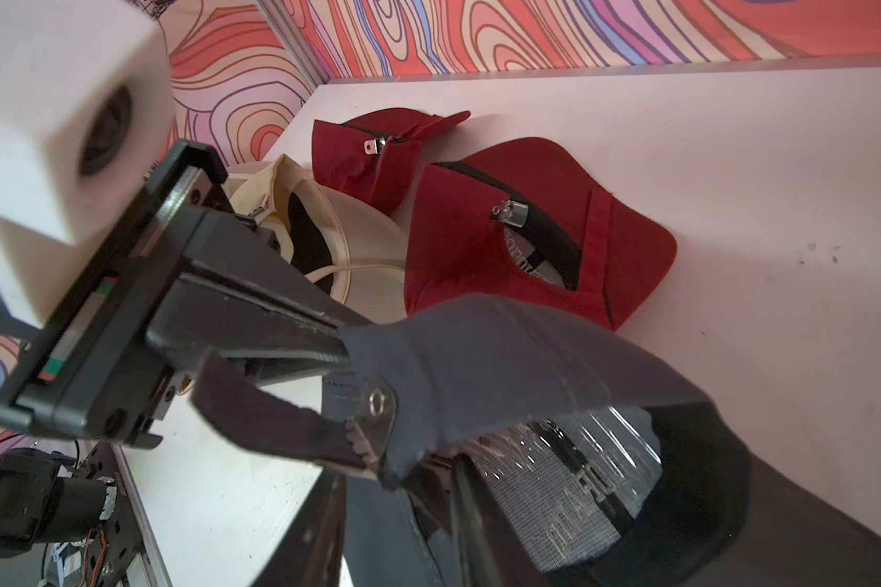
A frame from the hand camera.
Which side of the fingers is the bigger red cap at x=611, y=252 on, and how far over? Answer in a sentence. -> The horizontal offset in the image from the tool tip to the bigger red cap at x=611, y=252 is 18.1 cm right.
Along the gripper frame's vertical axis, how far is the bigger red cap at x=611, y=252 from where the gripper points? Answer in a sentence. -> For the arm to point straight at the bigger red cap at x=611, y=252, its up/down shift in the gripper's own frame is 3.2 cm down.
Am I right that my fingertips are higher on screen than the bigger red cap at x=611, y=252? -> No.
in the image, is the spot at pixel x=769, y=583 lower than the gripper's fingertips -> Yes.
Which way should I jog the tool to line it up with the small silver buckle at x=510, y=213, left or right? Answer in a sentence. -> For alignment with the small silver buckle at x=510, y=213, the direction of travel is right.
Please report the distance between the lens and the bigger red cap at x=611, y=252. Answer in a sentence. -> The image puts the bigger red cap at x=611, y=252 at a depth of 30.5 cm.
